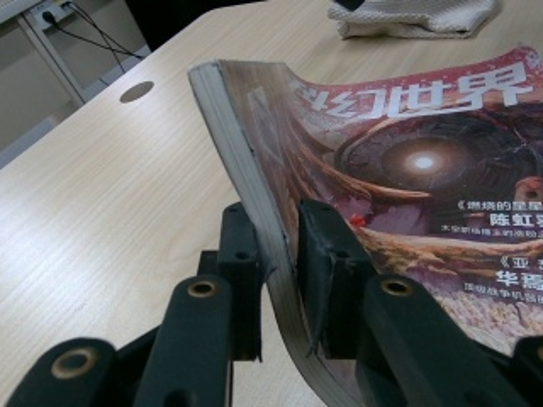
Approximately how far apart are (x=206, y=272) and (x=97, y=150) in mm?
354

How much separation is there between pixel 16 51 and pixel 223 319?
77.78 inches

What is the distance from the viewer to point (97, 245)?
0.273 m

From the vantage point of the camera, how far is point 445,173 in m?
0.211

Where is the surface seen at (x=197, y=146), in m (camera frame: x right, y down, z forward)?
(-0.067, -0.051, 0.329)

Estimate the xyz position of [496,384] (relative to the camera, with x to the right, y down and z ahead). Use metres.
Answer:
(0.029, 0.024, 0.050)

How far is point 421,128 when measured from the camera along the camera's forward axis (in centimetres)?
24.4

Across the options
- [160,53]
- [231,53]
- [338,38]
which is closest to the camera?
[338,38]

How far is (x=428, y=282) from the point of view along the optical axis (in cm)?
17.1

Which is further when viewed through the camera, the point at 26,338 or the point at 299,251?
the point at 26,338

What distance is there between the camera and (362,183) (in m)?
0.223

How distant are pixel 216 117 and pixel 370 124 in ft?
0.633

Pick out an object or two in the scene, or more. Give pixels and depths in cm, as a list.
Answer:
- page block (262, 194): 9.2 cm
- pale folded cloth (416, 19): 34.2 cm

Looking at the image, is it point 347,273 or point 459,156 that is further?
point 459,156

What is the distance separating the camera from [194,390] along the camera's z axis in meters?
0.047

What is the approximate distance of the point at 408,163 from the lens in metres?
0.225

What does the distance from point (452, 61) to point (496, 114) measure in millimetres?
92

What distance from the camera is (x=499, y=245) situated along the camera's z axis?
0.173 metres
